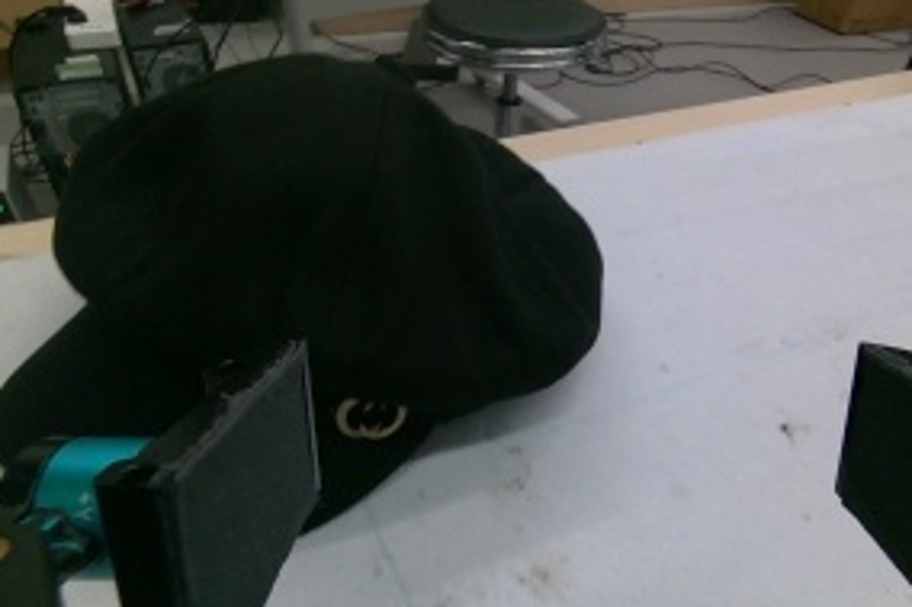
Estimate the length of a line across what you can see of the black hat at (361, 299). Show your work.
Real size: about 18.9 cm
Endpoints: (57, 239), (589, 344)
Size in pixels = sqrt((589 - 57)^2 + (344 - 239)^2) = 542 px
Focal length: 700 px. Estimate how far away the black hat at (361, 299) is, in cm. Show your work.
Depth = focal length * real size / size in pixels = 700 * 18.9 / 542 = 24.4 cm
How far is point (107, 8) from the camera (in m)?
1.374
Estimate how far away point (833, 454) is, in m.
0.282
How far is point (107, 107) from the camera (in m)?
1.233
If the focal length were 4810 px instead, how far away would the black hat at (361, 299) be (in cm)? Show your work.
Depth = focal length * real size / size in pixels = 4810 * 18.9 / 542 = 167.7 cm
